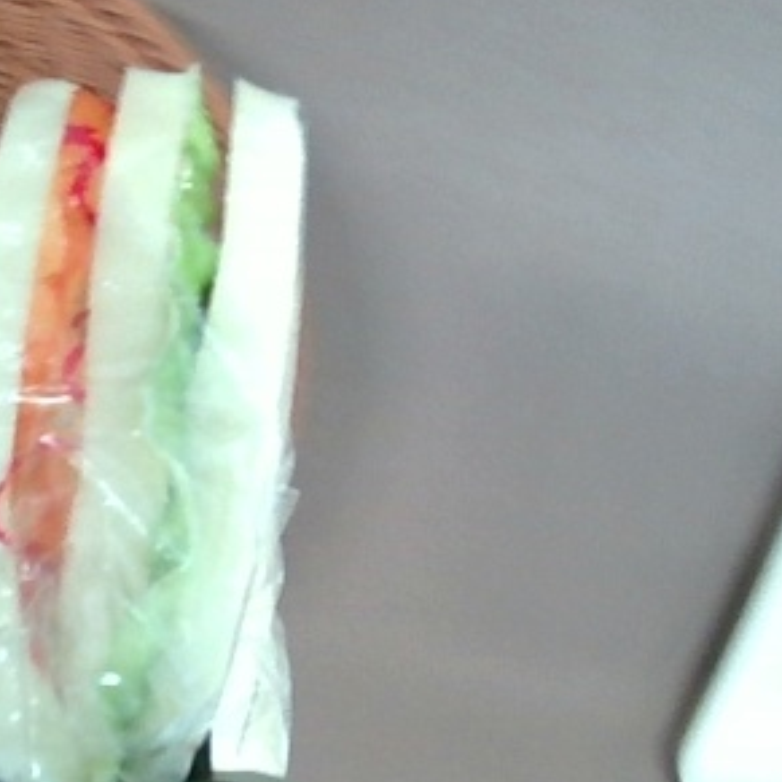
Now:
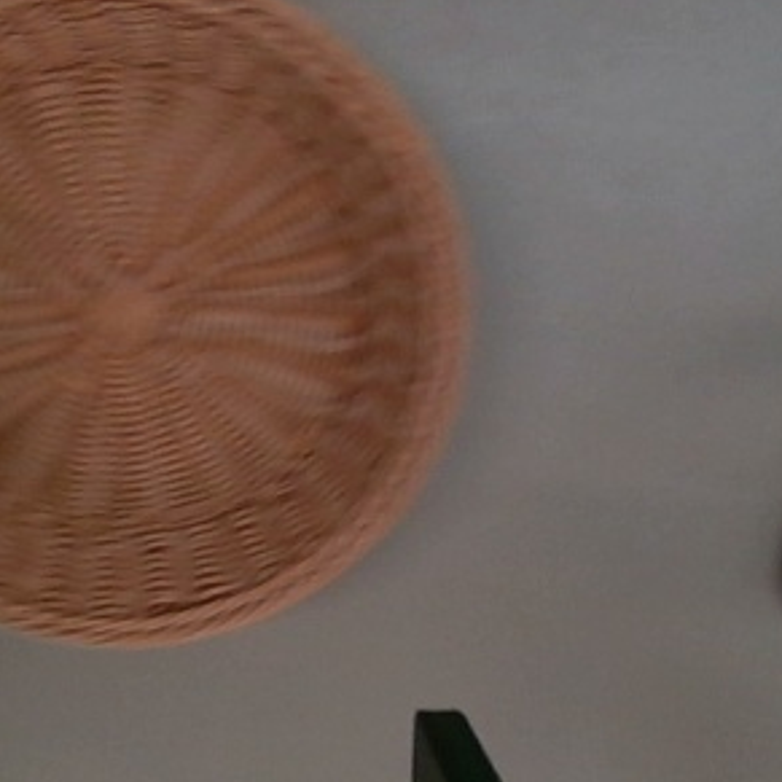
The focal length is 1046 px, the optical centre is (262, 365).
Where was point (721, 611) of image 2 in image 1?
[588, 772]
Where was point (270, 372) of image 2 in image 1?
hidden
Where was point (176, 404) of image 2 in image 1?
out of view
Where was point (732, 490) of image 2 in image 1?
[619, 638]
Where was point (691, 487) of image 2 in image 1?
[572, 627]
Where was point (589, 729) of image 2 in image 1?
out of view
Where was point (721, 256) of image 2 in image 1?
[643, 366]
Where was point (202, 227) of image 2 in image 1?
hidden
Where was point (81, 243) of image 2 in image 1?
out of view
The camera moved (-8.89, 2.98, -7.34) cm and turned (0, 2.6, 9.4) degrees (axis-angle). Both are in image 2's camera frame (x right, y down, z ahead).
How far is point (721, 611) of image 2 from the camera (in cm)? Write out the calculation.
Match in image 1: (588, 772)
Lens distortion: small
Corrected for the turn = (588, 772) rotated by (0, -2.6, -9.4) degrees = (598, 712)
Parallax in x = 598 - 721 = -123 px
Pixels from centre = 598 - 262 = 336 px
Depth = (focal length * move right - pixels from centre * move ahead) / parallax = (1046 * (-8.89) - 336 * (-7.34)) / (-123) = (-9298.94 - (-2466.24)) / (-123) = -6832.7 / (-123) = 55.6 cm
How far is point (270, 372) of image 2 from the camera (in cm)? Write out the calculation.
Match in image 1: hidden, so can't triangulate
Depth ≈ 49.4 cm
